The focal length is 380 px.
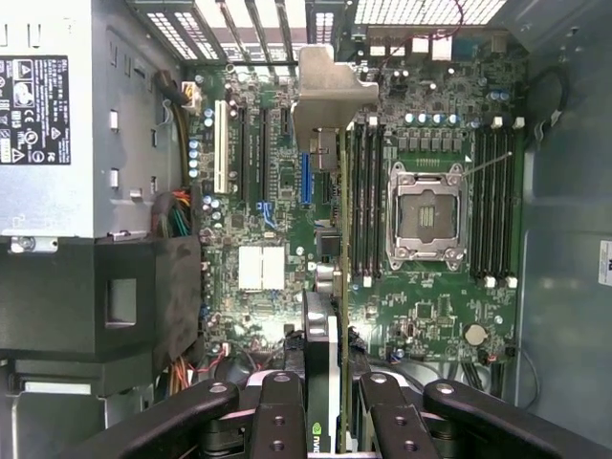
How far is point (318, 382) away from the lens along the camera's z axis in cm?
13.0

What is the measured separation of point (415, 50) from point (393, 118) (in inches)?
2.38

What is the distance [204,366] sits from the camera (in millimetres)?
372

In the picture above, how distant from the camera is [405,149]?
35.9cm

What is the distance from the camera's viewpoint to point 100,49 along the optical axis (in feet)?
0.761

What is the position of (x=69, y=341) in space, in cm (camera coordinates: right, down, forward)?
(-14.4, 6.6, 22.8)

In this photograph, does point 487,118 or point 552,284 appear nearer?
point 552,284

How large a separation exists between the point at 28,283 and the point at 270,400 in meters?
0.210

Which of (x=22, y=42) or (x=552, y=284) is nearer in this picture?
(x=22, y=42)

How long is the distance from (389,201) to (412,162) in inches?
1.71

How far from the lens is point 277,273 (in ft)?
1.197

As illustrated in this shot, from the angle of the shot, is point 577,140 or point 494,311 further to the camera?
point 494,311

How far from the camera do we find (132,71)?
10.64 inches

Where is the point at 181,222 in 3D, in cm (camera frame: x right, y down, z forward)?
(-11.1, -1.0, 33.5)

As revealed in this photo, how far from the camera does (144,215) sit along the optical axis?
29.3cm

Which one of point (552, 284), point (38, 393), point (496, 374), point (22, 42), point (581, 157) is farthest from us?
point (496, 374)

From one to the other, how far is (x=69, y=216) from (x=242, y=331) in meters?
0.200

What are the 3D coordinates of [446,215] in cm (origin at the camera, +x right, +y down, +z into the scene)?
(13.5, -1.7, 36.0)

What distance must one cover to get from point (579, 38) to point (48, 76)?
0.363 m

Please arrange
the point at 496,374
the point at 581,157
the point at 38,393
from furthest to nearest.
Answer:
the point at 496,374 > the point at 581,157 > the point at 38,393

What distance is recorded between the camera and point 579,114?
282mm

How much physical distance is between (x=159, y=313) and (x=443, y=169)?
279 millimetres

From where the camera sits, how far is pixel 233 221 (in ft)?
1.204
